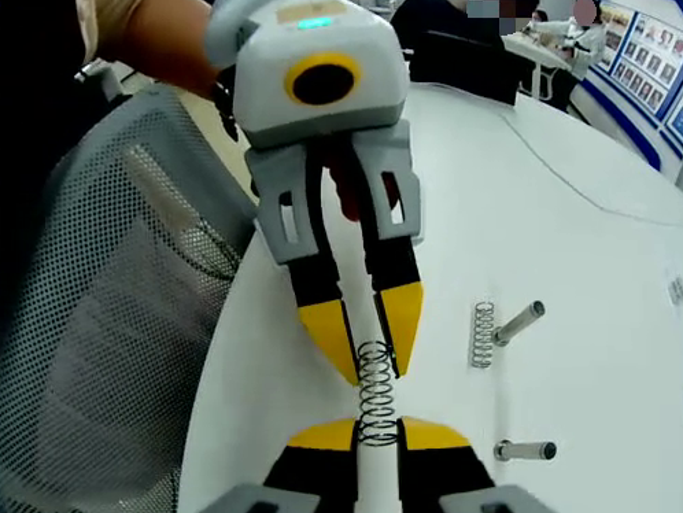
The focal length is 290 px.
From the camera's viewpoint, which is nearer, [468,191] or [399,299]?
[399,299]

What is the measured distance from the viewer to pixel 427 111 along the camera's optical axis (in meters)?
0.402

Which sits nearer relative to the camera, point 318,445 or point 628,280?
point 318,445

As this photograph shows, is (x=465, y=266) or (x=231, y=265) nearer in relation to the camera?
(x=465, y=266)

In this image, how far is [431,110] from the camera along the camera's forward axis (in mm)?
406

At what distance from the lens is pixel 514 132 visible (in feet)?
1.290

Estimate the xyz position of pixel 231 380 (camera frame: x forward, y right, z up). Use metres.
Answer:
(0.185, -0.082, -0.087)

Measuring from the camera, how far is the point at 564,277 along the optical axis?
0.232 meters

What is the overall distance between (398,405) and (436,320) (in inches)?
2.86

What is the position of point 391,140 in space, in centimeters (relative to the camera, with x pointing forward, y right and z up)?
(13.6, 2.4, 5.9)

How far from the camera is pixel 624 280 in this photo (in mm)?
231

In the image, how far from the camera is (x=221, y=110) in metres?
0.184

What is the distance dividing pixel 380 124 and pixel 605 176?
0.529 metres

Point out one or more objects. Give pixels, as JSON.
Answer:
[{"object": "mesh chair", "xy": [102, 316]}]

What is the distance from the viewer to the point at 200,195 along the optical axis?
0.744 feet

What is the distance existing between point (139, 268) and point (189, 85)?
0.521 feet

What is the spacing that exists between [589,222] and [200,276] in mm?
470

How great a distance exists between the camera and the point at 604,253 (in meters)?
0.254
